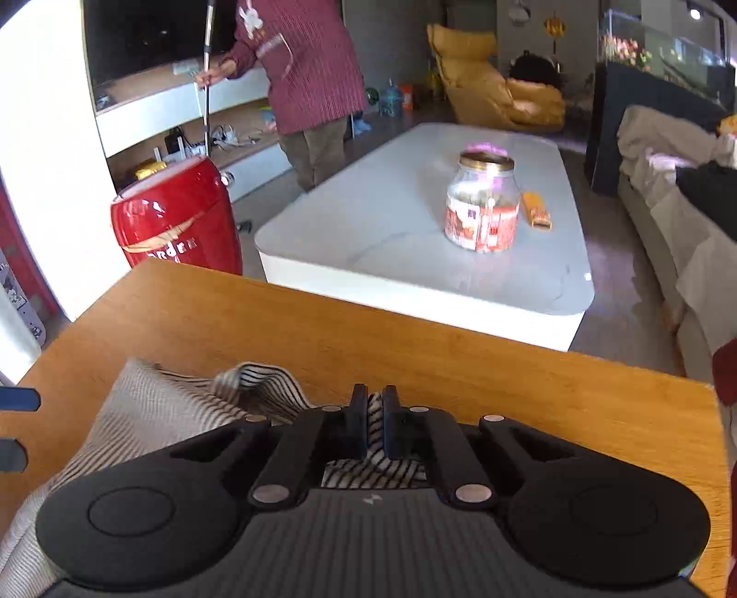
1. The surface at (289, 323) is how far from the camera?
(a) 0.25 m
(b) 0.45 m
(a) 0.25 m
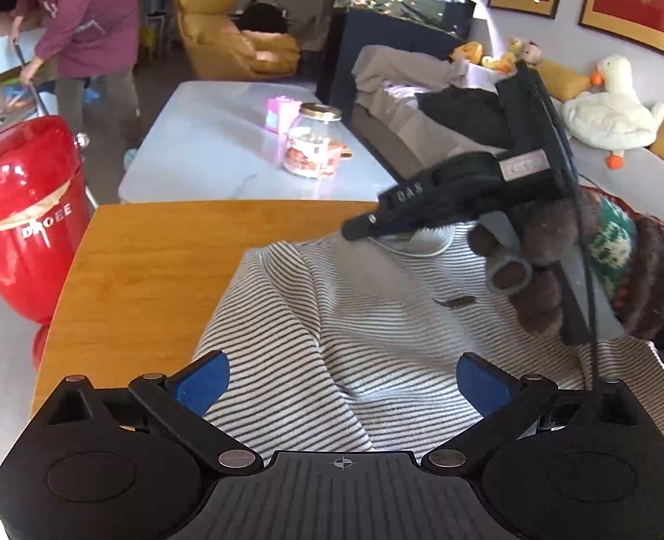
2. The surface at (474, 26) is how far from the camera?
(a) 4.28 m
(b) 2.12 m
(b) 2.12 m
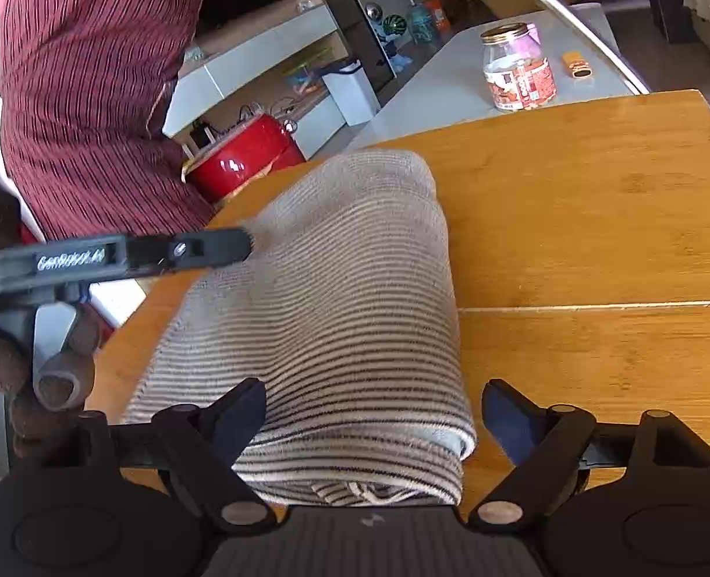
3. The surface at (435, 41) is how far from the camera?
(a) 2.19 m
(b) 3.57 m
(b) 3.57 m
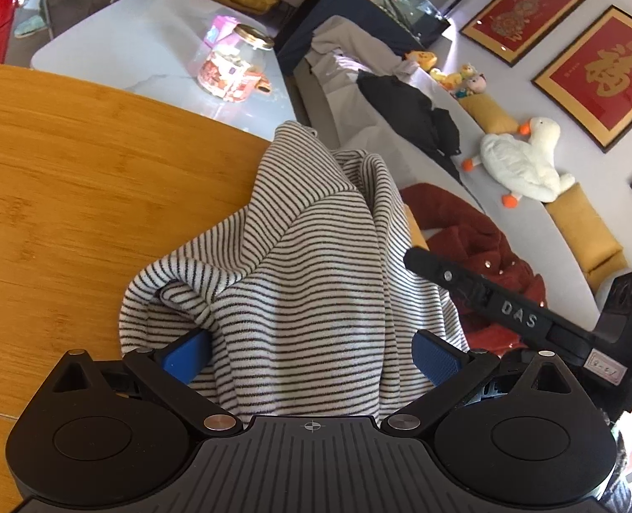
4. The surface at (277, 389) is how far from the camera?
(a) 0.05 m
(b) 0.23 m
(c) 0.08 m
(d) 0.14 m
(d) 0.14 m
